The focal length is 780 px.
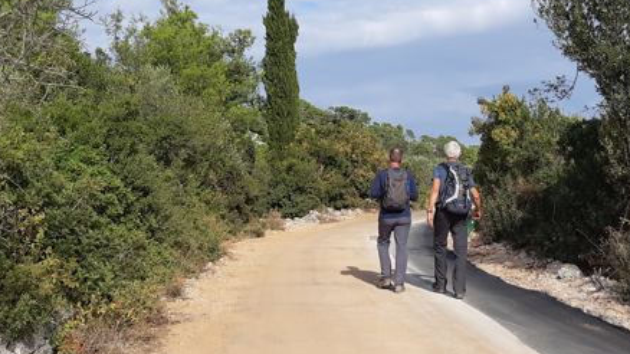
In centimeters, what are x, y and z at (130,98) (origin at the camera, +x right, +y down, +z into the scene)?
(-275, -118, 1215)

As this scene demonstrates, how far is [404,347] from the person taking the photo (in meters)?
7.36

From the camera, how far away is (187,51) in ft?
126

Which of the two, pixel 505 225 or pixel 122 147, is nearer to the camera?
pixel 122 147

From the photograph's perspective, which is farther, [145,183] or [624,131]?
[624,131]

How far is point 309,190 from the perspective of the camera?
28.3 meters

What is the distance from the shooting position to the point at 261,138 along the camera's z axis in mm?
41431

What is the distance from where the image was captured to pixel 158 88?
2007cm

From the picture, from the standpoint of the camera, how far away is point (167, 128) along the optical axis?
1511 centimetres

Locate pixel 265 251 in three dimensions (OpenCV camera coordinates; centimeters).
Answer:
(-103, 157, 1679)

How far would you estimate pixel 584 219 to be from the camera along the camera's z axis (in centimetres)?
1442

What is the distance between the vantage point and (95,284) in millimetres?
8120

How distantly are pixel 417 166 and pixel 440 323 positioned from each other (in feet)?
131

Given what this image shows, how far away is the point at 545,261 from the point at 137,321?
9593 millimetres

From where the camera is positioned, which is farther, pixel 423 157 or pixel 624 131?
pixel 423 157

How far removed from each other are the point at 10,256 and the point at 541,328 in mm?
5458

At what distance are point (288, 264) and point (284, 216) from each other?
13.1 meters

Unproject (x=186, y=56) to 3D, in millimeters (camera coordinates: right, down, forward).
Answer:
(-6104, -5773, 38345)

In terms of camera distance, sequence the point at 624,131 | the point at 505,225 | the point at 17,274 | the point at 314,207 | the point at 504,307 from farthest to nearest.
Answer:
the point at 314,207
the point at 505,225
the point at 624,131
the point at 504,307
the point at 17,274

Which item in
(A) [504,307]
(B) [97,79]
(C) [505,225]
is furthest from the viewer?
(C) [505,225]

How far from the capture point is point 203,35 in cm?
4174

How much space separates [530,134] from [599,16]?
824 centimetres

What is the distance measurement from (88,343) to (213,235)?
7.44 metres
